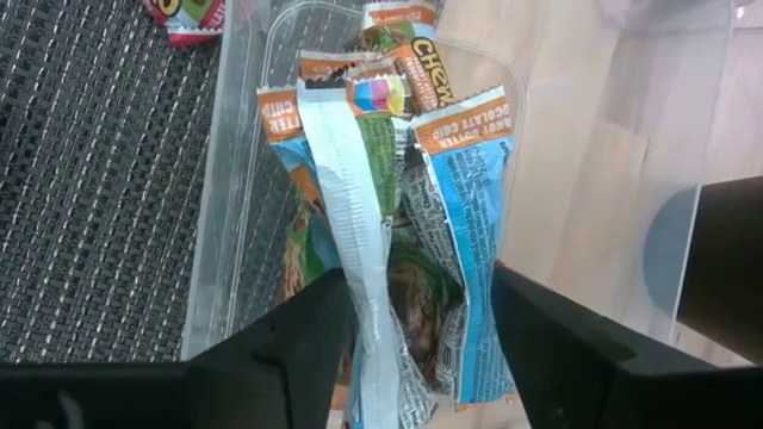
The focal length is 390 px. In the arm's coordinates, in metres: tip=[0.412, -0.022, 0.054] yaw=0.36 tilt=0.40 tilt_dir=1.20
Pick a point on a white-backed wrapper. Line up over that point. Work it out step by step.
White-backed wrapper: pixel (357, 249)
Spot straight below the gripper: (395, 266)
Offset right in the picture: about -0.020 m
Offset up in the picture: about 0.011 m
Picture right, in the arm's axes = (cos(yaw), sin(yaw)) = (cos(0.36), sin(0.36)) = (0.936, 0.352)
Picture up, in the arm's axes = (-sin(yaw), cos(yaw)) = (-0.352, 0.936)
Move = offset right * picture right + offset up * picture up = -0.020 * (0.936, 0.352) + 0.011 * (-0.352, 0.936) = (-0.023, 0.003) m
Target = tip + move = (0.412, -0.022) + (-0.023, 0.003) = (0.389, -0.019) m
Length of the move = sqrt((-0.023)^2 + 0.003^2) = 0.023 m
Already lined up (within 0.02 m)? 0.023 >= 0.02, so no
